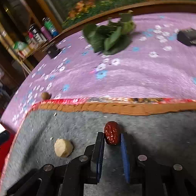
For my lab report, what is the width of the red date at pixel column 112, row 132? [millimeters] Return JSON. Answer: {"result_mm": 17}
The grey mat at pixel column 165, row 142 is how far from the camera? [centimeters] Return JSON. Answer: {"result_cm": 10.6}
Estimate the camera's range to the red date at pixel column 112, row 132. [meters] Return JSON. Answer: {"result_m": 0.118}
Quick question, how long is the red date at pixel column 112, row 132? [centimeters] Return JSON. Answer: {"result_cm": 2.6}
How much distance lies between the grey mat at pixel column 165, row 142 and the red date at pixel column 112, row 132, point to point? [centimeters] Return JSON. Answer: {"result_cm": 5.6}
